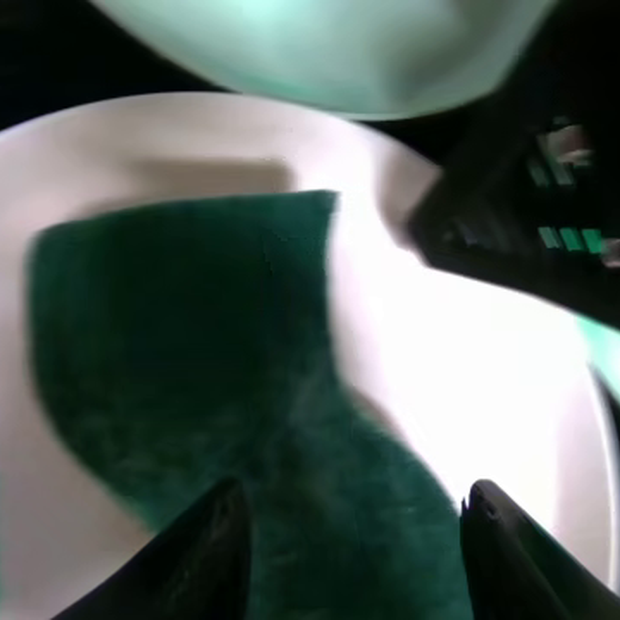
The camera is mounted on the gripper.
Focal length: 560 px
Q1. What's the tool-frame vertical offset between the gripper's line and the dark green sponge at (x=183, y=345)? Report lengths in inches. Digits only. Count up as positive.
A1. +0.4

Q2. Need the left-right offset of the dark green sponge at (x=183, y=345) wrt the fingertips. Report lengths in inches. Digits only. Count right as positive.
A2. -1.5

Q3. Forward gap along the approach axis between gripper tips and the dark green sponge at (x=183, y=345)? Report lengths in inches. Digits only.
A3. 1.5

